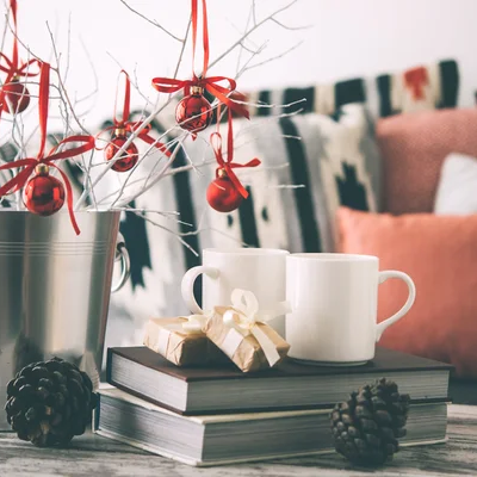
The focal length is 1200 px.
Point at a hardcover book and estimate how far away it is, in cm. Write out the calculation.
Pixel: (240, 429)
Endpoints: (94, 429), (445, 434)
Size in pixels = √((445 − 94)² + (434 − 429)²) = 351 px
True size ≈ 36.0 cm
Distance = focal length × true size / size in pixels = 1200 × 36.0 / 351 = 123.1 cm
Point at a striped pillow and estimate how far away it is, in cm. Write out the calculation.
Pixel: (370, 91)
Endpoints: (248, 100), (458, 84)
Size in pixels = √((458 − 248)² + (100 − 84)²) = 211 px
True size ≈ 39.9 cm
Distance = focal length × true size / size in pixels = 1200 × 39.9 / 211 = 226.9 cm
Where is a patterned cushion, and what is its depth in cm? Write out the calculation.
Pixel: (258, 218)
Endpoints: (111, 304), (372, 136)
Size in pixels = √((372 − 111)² + (304 − 136)²) = 310 px
True size ≈ 52.6 cm
Distance = focal length × true size / size in pixels = 1200 × 52.6 / 310 = 203.6 cm
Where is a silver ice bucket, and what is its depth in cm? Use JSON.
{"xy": [7, 301], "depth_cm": 127.0}
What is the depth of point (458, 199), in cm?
203.8
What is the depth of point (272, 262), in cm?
132.2
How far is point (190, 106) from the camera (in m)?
1.290
